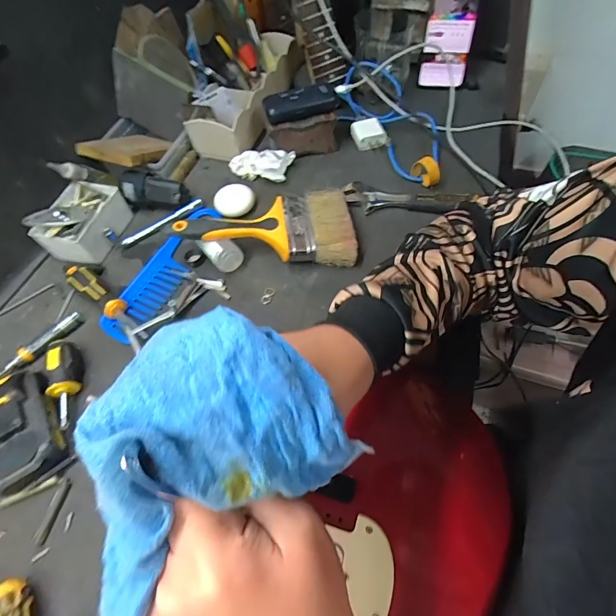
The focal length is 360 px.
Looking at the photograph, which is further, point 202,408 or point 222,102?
point 222,102

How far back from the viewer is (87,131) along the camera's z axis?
0.552m

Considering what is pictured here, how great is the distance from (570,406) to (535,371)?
57.1 centimetres

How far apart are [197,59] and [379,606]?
72.8 centimetres

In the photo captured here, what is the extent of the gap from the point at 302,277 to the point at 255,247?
0.083 metres

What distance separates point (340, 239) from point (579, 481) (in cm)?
32.4

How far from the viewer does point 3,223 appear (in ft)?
1.527

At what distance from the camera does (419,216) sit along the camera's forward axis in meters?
0.494

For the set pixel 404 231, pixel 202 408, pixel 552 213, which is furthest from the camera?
pixel 404 231

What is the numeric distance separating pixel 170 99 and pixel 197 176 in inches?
4.41

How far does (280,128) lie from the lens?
528 mm

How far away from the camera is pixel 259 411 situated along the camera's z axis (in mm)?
160

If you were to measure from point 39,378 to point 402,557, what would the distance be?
53.2 cm

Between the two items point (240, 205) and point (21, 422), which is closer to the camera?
point (21, 422)

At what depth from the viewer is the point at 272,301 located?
44.9 centimetres

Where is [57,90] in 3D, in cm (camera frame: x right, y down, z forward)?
(-34.0, -29.6, 50.2)

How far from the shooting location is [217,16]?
0.582 meters

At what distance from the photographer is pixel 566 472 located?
23.6cm

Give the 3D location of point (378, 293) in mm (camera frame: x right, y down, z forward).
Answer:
(49, -10, 256)

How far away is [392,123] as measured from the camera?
0.566 m

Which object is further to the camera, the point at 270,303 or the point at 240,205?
the point at 240,205

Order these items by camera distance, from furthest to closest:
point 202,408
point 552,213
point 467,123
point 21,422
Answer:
point 467,123, point 21,422, point 552,213, point 202,408

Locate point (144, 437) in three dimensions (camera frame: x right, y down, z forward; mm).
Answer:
(-64, 51, 144)
